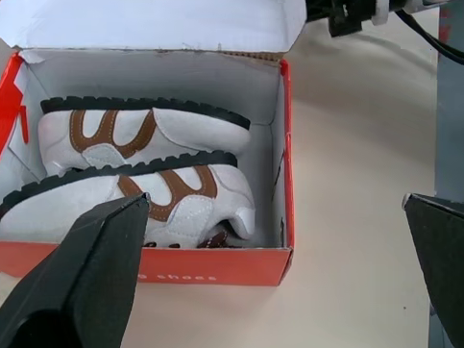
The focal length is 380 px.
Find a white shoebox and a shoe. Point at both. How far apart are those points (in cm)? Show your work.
White shoebox: pixel (183, 34), depth ≈ 26.3 cm
Shoe: pixel (87, 132), depth ≈ 25.6 cm
Difference across the image ≈ 9.4 cm
Depth difference = 26.3 - 25.6 = 0.7 cm
Distance = √(difference across the image² + depth difference²) = √(9.4² + 0.7²) = 9.4 cm
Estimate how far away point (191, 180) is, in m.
0.236
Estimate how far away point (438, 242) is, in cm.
8.6
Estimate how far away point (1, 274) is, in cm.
25.7
